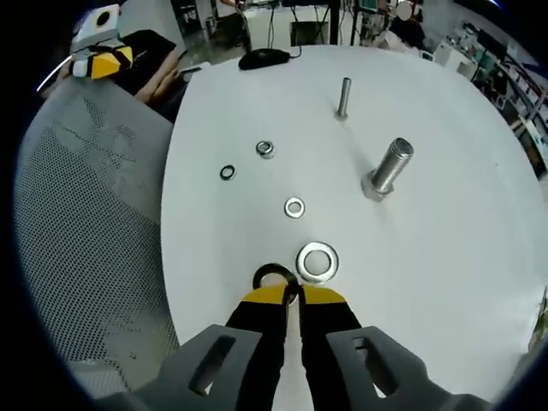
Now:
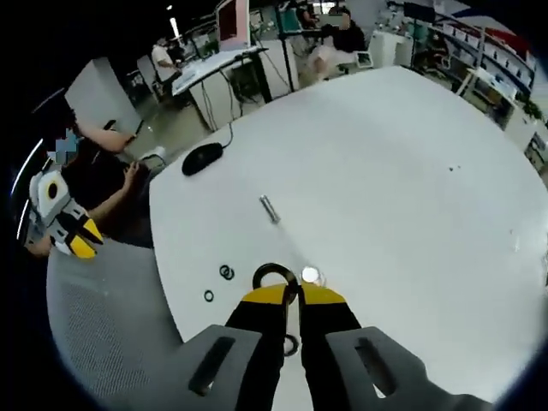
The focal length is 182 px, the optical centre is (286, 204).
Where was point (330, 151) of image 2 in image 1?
[399, 93]
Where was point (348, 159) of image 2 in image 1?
[414, 105]
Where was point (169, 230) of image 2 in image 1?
[203, 108]
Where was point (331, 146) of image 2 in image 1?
[400, 91]
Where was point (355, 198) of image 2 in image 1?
[420, 133]
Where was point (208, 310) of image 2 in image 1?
[220, 190]
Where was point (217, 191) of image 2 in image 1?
[276, 83]
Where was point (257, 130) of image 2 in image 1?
[327, 57]
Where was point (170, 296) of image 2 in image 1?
[173, 171]
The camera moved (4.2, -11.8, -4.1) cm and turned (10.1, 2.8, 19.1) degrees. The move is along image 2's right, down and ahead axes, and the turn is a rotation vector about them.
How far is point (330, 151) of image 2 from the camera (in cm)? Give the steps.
Match in image 1: (399, 93)
Lens distortion: too large to triangulate
Depth by eye ~ 33.3 cm
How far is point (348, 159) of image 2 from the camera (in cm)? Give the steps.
Match in image 1: (414, 105)
Lens distortion: too large to triangulate
Depth by eye ~ 31.5 cm
